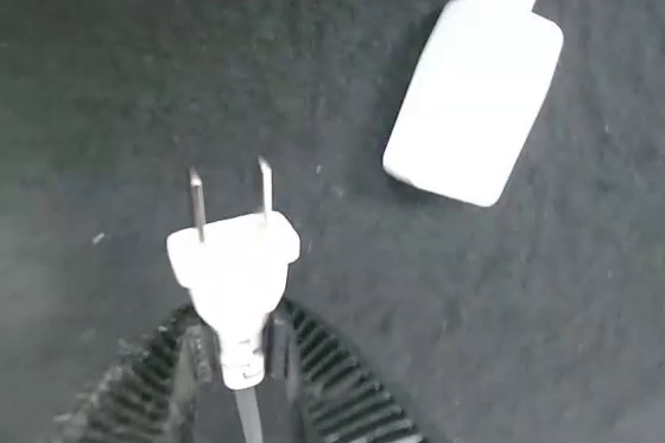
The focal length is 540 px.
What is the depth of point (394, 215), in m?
0.165
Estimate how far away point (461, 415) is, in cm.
21.0
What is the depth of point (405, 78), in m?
0.149
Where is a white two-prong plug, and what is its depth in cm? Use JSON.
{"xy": [233, 263], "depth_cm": 11.2}
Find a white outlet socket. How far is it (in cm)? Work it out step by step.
Position in the image: (474, 95)
Opposite edges: (422, 54), (541, 105)
Size in the image = sqrt((541 - 422)^2 + (105 - 54)^2) = 129 px
True size: about 3.4 cm
Depth = focal length * true size / size in the image = 540 * 3.4 / 129 = 14.2 cm
